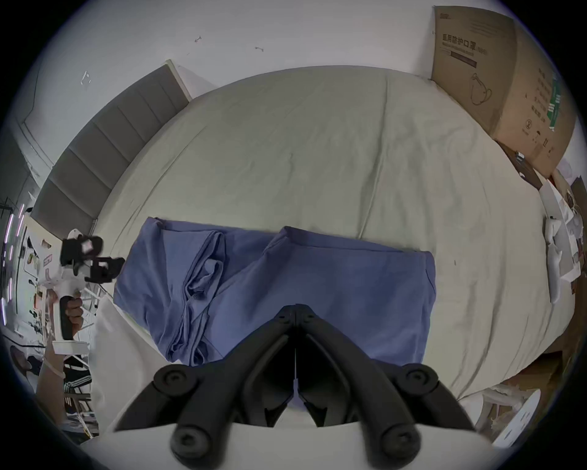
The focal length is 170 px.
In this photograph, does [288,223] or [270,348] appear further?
[288,223]

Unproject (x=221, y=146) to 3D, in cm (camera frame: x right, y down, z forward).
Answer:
(-16.2, -20.1, 34.1)

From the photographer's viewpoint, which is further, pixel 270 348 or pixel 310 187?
pixel 310 187

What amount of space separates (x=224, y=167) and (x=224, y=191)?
0.219 ft

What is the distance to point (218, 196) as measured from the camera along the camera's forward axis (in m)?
0.27

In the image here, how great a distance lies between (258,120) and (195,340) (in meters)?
0.45

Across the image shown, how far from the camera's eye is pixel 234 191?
0.26 m

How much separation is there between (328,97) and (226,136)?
0.940ft

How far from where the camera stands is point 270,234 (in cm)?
20.7

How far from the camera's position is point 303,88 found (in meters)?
0.43

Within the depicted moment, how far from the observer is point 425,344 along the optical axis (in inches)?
4.52

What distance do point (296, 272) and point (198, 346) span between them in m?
0.15

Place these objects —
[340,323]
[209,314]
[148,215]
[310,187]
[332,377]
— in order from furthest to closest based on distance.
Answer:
[148,215]
[310,187]
[209,314]
[340,323]
[332,377]

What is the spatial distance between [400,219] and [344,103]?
0.34 m

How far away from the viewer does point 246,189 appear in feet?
0.85

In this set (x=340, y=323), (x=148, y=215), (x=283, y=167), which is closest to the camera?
(x=340, y=323)

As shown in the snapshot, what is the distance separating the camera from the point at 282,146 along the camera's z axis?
0.29 meters

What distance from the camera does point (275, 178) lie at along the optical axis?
0.838 feet

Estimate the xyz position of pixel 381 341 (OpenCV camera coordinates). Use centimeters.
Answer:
(8.2, 10.0, 13.0)

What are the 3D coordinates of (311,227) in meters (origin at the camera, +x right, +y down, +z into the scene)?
(0.021, -0.008, 0.206)

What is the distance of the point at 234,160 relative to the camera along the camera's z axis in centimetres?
30.1

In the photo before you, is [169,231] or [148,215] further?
[148,215]
